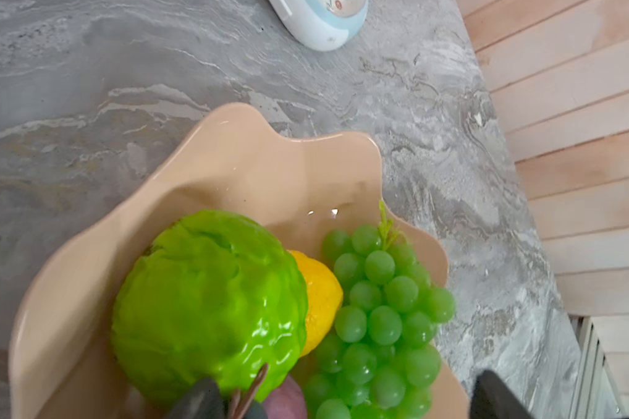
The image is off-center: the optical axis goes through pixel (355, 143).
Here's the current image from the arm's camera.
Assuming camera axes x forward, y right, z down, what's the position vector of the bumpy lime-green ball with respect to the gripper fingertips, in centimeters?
[5.6, -4.8, 0.0]
